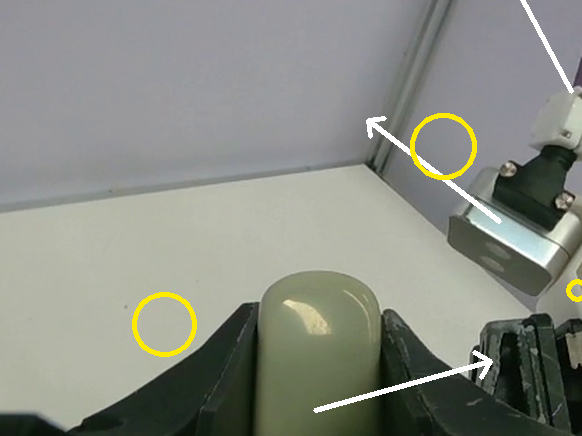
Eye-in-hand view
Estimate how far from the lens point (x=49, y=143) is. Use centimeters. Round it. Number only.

59

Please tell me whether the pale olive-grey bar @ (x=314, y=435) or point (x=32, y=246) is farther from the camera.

point (x=32, y=246)

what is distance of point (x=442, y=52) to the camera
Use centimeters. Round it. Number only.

78

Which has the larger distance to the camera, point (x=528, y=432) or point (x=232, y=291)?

point (x=232, y=291)

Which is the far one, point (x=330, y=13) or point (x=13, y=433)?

point (x=330, y=13)

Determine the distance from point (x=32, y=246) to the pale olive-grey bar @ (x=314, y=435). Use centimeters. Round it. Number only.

50

